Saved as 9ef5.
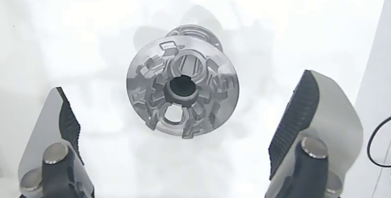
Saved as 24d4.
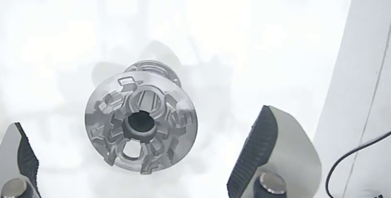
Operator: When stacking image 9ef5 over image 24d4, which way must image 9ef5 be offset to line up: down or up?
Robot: Down
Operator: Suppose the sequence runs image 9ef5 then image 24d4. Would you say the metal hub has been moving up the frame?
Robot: No
